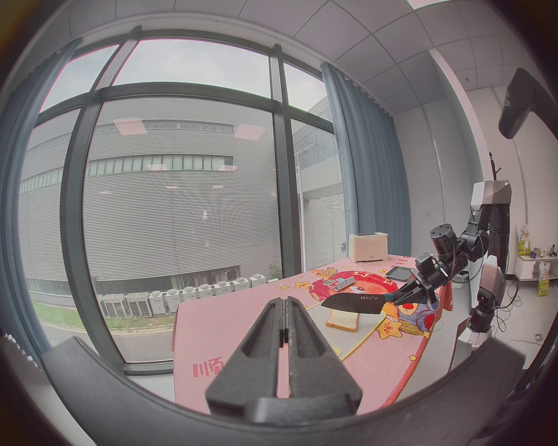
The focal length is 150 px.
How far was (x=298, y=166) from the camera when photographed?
1240 millimetres

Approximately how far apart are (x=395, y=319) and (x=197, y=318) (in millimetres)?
573

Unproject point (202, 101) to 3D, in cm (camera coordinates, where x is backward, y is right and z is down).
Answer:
(-85.6, -55.7, -88.4)

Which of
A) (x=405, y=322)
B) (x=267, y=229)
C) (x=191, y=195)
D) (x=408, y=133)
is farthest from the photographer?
(x=408, y=133)

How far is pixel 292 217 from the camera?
3.456 feet

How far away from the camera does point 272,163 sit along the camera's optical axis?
1.151 metres

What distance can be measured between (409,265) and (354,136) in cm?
122.7

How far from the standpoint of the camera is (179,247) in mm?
834

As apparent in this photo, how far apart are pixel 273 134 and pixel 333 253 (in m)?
1.232

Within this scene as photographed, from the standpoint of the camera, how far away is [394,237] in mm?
1868

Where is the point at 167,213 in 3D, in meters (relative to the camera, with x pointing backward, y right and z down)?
(-0.798, -0.675, -0.053)

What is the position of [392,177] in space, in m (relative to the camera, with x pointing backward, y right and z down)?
(-1.859, 1.644, -0.656)

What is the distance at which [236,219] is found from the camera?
3.340 ft

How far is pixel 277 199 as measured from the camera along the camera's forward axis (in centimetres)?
117.5

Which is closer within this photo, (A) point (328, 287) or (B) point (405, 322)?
(B) point (405, 322)

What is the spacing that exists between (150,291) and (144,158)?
0.829m

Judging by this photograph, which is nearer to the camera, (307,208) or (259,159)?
(259,159)

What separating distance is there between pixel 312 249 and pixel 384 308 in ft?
3.110

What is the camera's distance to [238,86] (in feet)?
3.295

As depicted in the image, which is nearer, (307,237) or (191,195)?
(191,195)

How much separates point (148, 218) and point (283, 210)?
904 mm

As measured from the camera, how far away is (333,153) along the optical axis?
1.467 m

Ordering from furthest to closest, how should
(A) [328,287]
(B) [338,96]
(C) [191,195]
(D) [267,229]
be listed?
(B) [338,96]
(D) [267,229]
(C) [191,195]
(A) [328,287]
